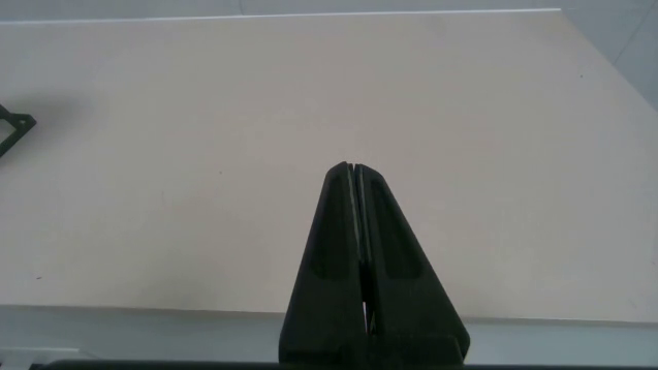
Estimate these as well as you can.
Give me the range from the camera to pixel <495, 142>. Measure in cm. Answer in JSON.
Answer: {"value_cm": 43.0}
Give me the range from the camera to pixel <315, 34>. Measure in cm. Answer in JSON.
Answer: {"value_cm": 62.6}
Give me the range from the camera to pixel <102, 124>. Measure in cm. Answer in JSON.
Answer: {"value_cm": 48.8}
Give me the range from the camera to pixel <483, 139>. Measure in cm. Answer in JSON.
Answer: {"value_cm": 43.6}
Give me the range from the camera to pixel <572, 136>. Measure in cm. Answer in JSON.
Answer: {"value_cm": 42.8}
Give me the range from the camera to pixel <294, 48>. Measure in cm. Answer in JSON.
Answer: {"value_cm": 60.1}
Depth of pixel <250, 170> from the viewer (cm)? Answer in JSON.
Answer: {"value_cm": 42.0}
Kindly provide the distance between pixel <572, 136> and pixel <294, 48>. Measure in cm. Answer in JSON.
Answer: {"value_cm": 45.0}
